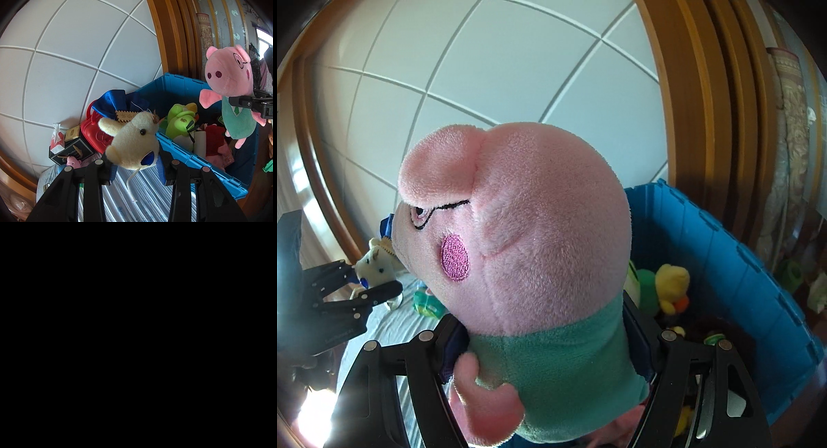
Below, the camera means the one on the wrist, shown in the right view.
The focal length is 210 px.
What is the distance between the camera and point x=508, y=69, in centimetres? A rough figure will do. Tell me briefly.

Looking through the camera, point x=508, y=69 is about 49 cm away.

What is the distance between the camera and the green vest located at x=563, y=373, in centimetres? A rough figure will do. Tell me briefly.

Looking through the camera, the green vest located at x=563, y=373 is about 7 cm away.

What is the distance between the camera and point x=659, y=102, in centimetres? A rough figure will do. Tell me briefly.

Looking through the camera, point x=659, y=102 is about 51 cm away.

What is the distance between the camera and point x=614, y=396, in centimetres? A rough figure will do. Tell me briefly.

Looking through the camera, point x=614, y=396 is about 8 cm away.

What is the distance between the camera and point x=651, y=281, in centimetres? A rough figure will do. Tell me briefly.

Looking through the camera, point x=651, y=281 is about 43 cm away.

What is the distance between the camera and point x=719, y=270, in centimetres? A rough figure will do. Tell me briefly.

Looking through the camera, point x=719, y=270 is about 30 cm away.

